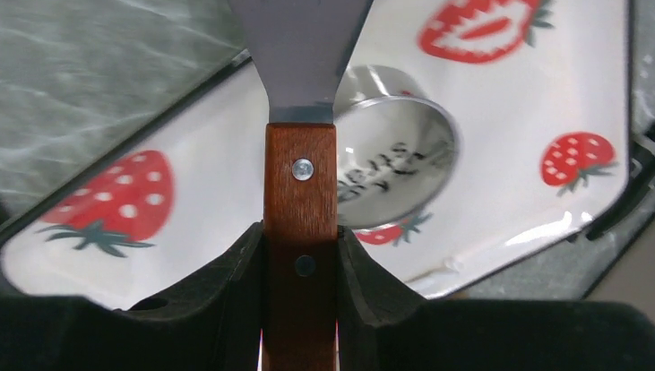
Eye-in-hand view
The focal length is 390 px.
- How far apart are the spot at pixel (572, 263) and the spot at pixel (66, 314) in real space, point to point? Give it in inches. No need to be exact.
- 17 inches
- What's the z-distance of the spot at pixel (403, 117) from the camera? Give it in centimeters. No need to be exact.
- 21 centimeters
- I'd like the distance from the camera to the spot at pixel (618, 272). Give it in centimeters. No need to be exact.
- 38 centimeters
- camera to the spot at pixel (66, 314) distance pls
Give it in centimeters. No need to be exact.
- 3 centimeters
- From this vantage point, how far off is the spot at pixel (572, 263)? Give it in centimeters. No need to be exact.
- 38 centimeters
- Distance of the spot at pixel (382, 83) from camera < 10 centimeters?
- no
